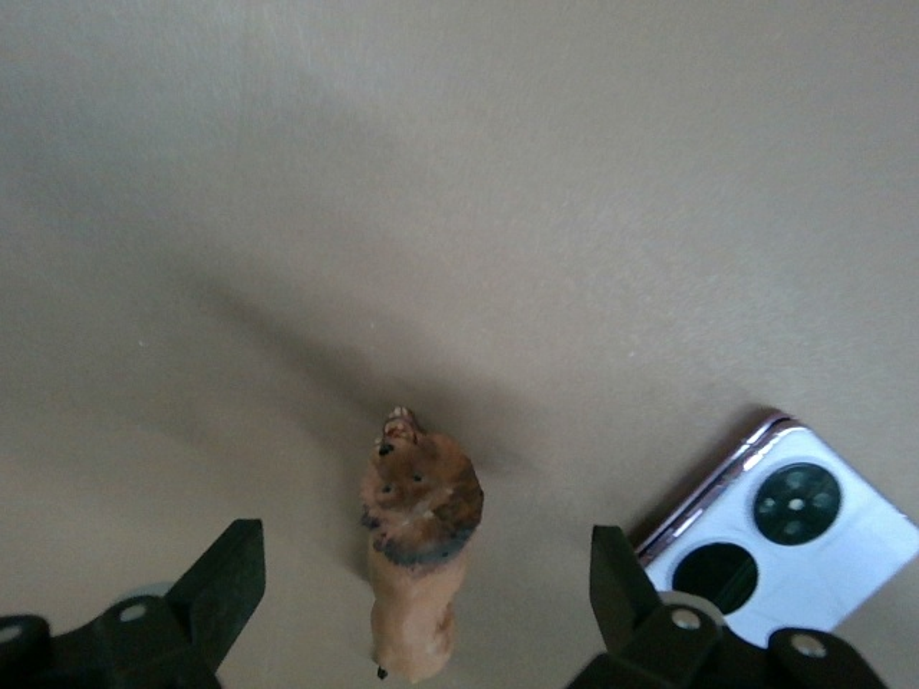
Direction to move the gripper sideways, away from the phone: left.
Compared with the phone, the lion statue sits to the left in the photo.
